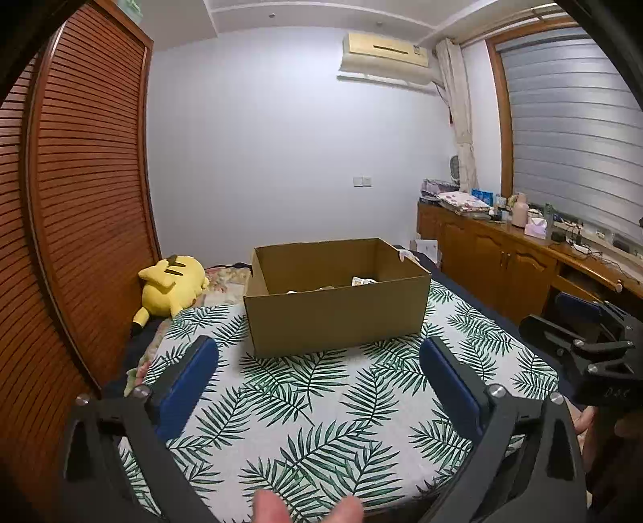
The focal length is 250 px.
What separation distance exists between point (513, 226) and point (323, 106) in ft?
5.828

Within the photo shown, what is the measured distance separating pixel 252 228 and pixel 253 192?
30.9 centimetres

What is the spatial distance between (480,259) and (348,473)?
174.5 cm

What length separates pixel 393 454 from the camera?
216 millimetres

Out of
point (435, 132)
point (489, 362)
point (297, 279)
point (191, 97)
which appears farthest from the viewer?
point (435, 132)

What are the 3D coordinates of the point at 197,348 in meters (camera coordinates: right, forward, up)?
(-0.055, 0.098, -0.037)

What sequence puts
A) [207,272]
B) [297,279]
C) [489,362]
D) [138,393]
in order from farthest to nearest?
[207,272]
[297,279]
[489,362]
[138,393]

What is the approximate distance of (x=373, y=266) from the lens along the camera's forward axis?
61.9 cm

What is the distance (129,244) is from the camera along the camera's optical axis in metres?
0.808

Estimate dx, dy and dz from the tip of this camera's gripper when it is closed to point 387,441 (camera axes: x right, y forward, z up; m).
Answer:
(0.082, 0.105, -0.176)

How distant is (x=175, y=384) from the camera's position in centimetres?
7.4

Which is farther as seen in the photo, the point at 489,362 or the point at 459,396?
the point at 489,362

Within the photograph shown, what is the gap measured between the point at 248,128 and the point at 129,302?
162.4 cm

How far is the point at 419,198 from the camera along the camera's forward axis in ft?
7.421

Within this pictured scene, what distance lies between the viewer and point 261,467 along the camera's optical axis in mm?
205

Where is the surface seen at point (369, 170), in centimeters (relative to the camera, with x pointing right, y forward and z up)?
(44.3, 207.8, 86.5)

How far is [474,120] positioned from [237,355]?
246.7 centimetres

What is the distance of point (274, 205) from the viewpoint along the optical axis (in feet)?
6.702

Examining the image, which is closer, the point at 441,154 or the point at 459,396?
the point at 459,396

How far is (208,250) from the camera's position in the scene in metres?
2.072

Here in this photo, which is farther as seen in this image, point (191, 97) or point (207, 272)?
point (191, 97)

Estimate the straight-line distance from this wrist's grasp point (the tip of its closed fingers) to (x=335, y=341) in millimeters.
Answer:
285

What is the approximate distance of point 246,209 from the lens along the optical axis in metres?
2.006

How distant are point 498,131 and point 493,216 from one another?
2.469 ft

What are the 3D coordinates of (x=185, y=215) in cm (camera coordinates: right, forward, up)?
(-117.9, 191.0, 44.9)

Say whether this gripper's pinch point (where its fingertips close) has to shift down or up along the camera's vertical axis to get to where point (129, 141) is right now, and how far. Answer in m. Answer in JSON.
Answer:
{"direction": "up", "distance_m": 0.590}

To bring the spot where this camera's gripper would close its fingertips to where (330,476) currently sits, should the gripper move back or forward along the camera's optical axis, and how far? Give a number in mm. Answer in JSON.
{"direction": "forward", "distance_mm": 66}
